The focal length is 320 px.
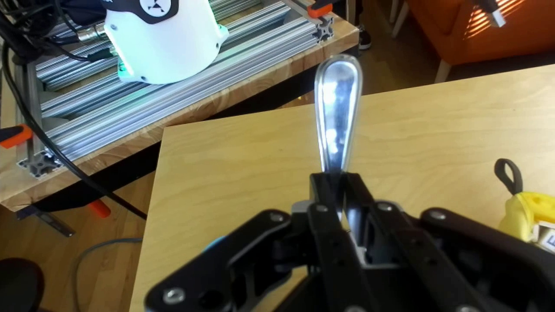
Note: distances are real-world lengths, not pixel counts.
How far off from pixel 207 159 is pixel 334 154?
11.61 inches

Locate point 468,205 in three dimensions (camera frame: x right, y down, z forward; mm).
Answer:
(204, 51, 343)

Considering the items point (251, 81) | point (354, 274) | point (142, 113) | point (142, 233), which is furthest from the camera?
point (142, 233)

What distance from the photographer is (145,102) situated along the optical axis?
1.485 ft

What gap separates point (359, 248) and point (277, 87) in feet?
1.46

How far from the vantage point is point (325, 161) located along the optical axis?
166mm

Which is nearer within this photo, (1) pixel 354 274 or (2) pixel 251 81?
(1) pixel 354 274

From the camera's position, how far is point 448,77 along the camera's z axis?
1.35 meters

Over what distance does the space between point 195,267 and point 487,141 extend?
0.41m

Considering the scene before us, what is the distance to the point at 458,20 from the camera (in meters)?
1.12

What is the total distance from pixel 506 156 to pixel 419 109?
0.12 meters

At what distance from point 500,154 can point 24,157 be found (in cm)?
59.8

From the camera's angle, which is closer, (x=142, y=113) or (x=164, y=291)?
(x=164, y=291)

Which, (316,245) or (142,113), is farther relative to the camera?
(142,113)

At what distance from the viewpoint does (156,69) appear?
0.46 metres

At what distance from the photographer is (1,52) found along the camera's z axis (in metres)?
0.53

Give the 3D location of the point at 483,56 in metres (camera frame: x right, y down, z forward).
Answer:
(0.756, -0.375, 1.178)

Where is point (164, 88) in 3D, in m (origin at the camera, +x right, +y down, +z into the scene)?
(-0.170, -0.103, 0.470)

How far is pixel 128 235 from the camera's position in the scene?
1215mm

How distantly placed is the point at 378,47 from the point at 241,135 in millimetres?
1527

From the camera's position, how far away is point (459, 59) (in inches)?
46.90

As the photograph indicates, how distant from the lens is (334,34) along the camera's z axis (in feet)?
1.81

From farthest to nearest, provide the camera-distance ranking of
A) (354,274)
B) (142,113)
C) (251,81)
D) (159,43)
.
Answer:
(251,81)
(142,113)
(159,43)
(354,274)
